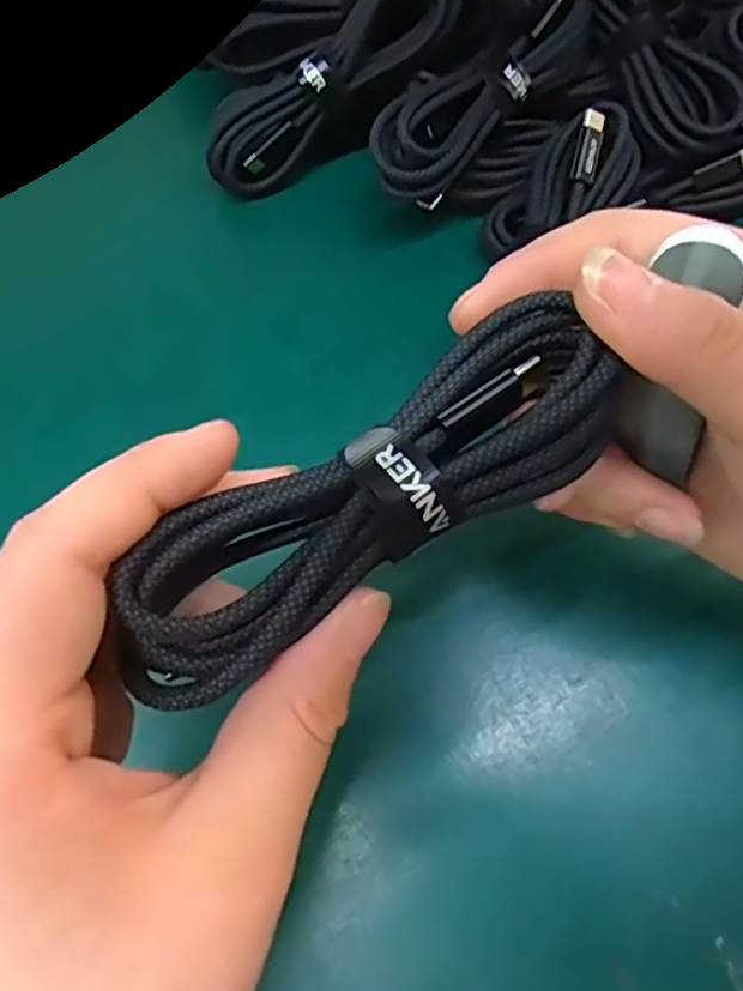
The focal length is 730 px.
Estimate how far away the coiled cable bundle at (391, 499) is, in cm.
14.0
